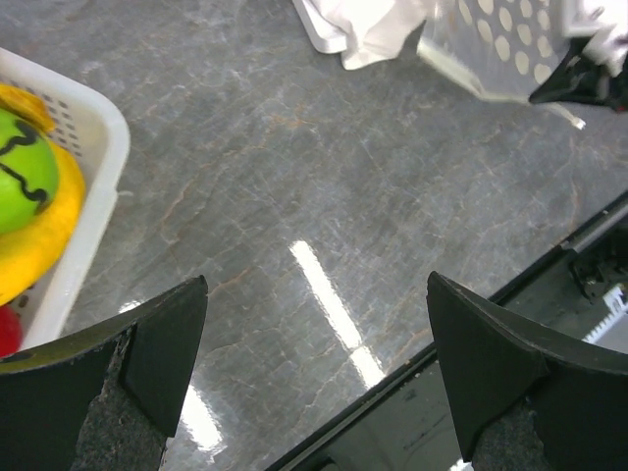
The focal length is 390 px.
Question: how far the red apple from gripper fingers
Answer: 267 mm

